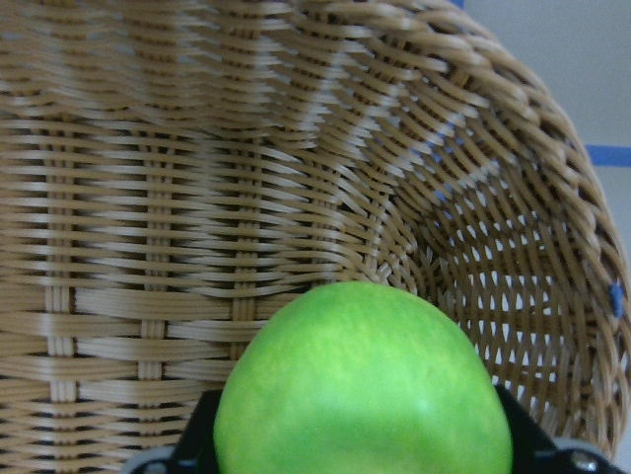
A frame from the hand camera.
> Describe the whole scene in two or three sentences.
A smooth, rounded green object that looks like an apple or a ball is at the bottom of the view, with dark gripper parts on either side of it. Behind it is a tan woven wicker basket with a curved rim. Beyond the basket is a pale surface marked with blue stripes.
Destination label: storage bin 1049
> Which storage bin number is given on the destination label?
The label gives storage bin 1049.
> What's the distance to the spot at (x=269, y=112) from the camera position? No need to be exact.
About 171 millimetres.
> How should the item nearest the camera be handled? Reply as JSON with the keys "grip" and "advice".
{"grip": "firm but gentle, from both sides", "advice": "Its surface is smooth and rounded, so keep a steady hold and lower it before letting go."}
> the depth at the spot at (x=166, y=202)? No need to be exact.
About 174 millimetres.
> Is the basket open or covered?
The basket is open, with no lid over it.
